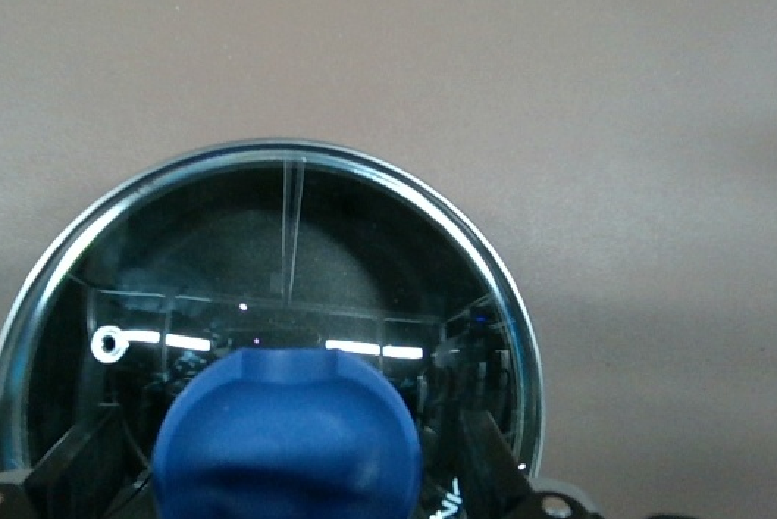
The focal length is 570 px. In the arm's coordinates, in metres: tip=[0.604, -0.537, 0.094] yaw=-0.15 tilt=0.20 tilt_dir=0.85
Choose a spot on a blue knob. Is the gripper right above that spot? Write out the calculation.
Blue knob: at (288, 450)
Going straight down, the gripper lands at: (292, 442)
Offset right in the picture ~ -0.002 m
Offset up in the picture ~ 0.009 m
Picture right, in the arm's axes = (cos(yaw), sin(yaw)) = (cos(-0.15), sin(-0.15)) = (0.989, -0.149)
Picture up, in the arm's axes = (-sin(yaw), cos(yaw)) = (0.149, 0.989)
Move = offset right * picture right + offset up * picture up = -0.002 * (0.989, -0.149) + 0.009 * (0.149, 0.989) = (-0.001, 0.009) m
New position = tip + move = (0.604, -0.537) + (-0.001, 0.009) = (0.603, -0.528) m
Length of the move = sqrt((-0.001)**2 + 0.009**2) = 0.009 m
Lined up (within 0.02 m)? 0.009 < 0.02, so yes
